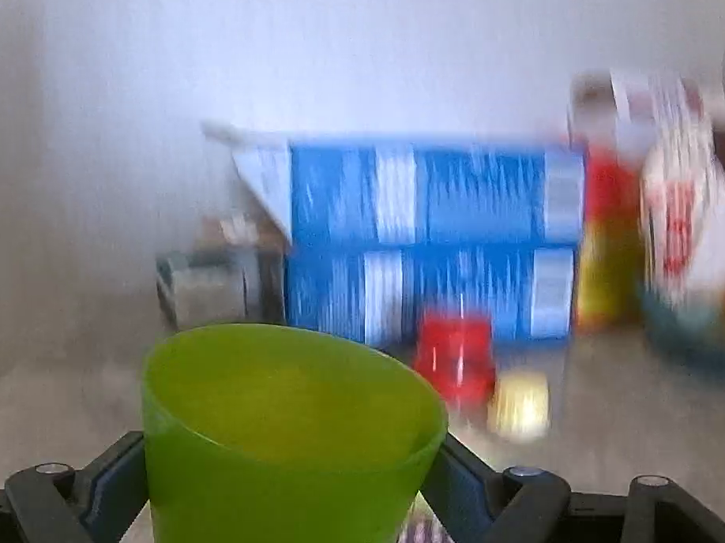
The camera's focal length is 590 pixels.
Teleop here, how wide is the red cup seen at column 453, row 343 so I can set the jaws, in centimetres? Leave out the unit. 6.0
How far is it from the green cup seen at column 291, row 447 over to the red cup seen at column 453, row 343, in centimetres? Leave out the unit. 30.9
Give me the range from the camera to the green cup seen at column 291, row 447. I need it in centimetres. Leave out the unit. 15.0
